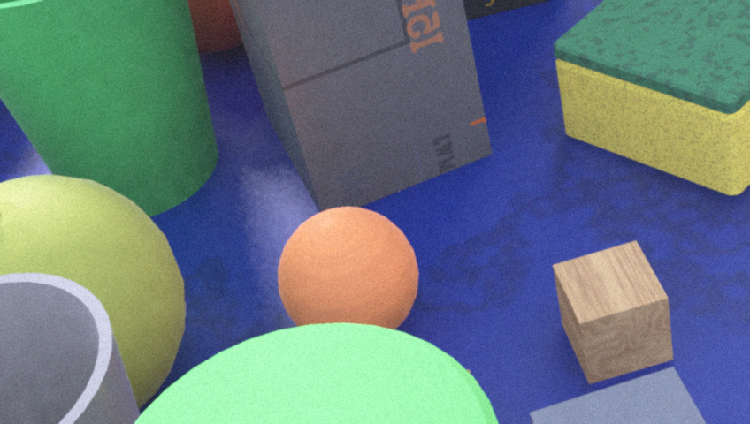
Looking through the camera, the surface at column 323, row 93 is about four hundred nineteen millimetres away.
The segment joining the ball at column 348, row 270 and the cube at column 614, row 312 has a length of seventy-six millimetres.
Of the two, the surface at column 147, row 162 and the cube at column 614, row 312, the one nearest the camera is the cube at column 614, row 312.
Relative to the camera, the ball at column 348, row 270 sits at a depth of three hundred seventy-two millimetres.
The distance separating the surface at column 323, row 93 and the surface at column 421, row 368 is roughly two hundred one millimetres.
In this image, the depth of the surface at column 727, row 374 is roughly three hundred sixty-two millimetres.
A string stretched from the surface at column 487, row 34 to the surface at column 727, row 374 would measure two hundred one millimetres.
